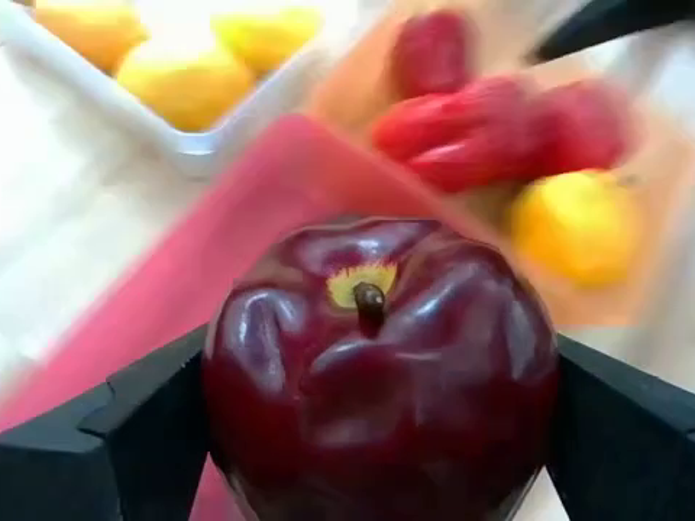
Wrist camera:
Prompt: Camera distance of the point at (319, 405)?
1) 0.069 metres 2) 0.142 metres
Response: 1)

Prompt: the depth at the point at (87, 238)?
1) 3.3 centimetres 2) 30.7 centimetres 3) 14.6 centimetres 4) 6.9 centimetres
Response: 2)

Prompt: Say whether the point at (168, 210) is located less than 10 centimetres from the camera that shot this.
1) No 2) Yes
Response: 1)

